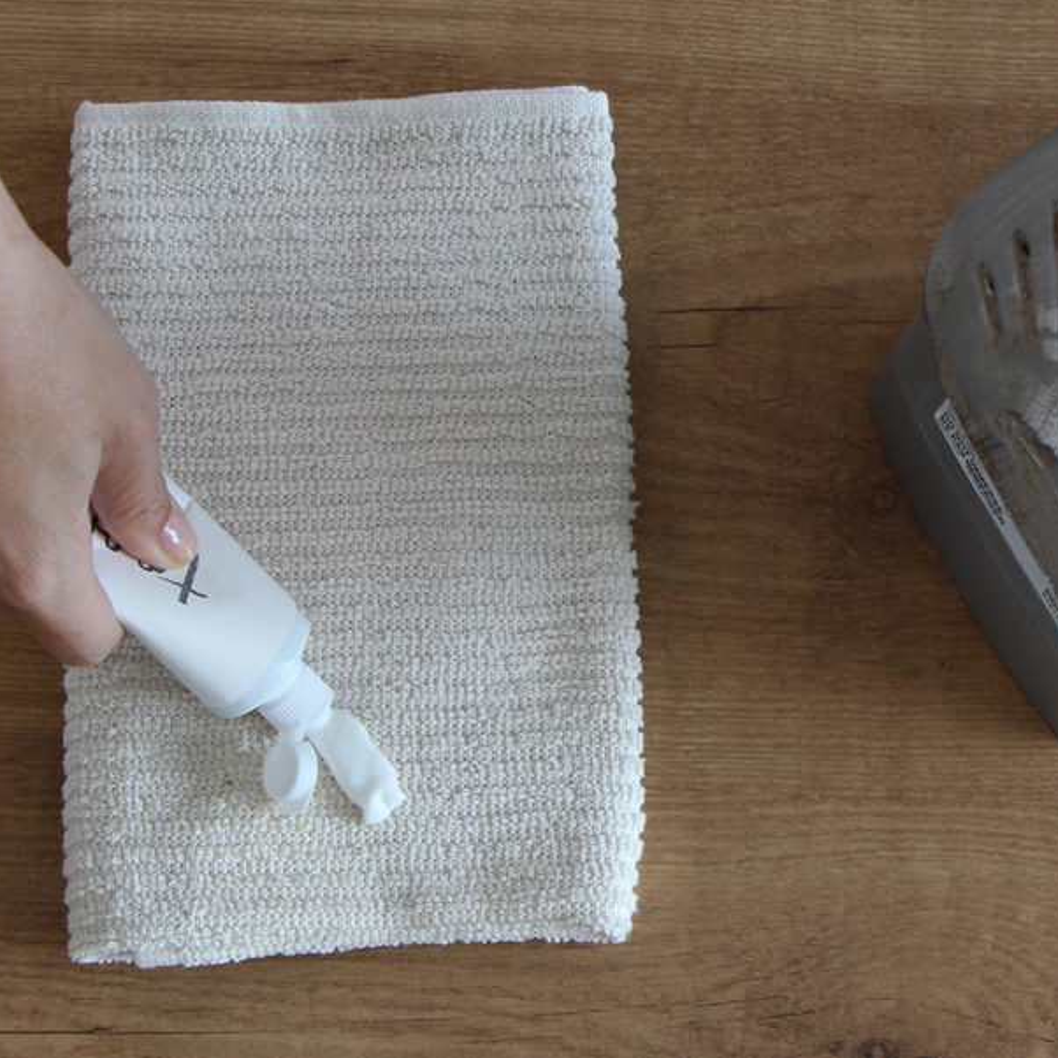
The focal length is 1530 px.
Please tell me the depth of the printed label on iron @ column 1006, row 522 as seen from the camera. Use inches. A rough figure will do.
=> 15 in
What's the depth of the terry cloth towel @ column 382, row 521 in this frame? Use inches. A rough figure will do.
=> 17 in
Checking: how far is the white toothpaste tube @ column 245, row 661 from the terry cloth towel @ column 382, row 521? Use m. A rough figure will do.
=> 0.06 m
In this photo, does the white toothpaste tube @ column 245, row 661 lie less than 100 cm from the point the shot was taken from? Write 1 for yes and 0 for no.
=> 1
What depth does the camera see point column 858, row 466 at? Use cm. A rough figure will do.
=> 44 cm
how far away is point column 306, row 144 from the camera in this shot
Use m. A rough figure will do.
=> 0.44 m
